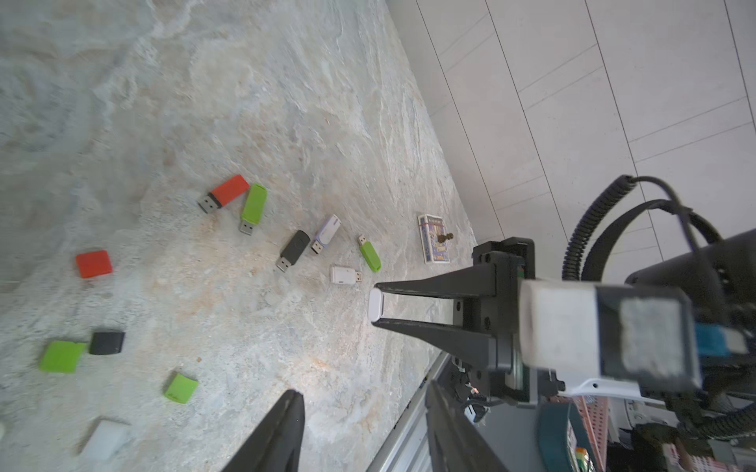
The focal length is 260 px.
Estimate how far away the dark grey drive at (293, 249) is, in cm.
29.5
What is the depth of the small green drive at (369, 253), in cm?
36.7
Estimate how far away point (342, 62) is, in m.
0.440
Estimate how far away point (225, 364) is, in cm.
23.5
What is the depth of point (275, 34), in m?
0.354
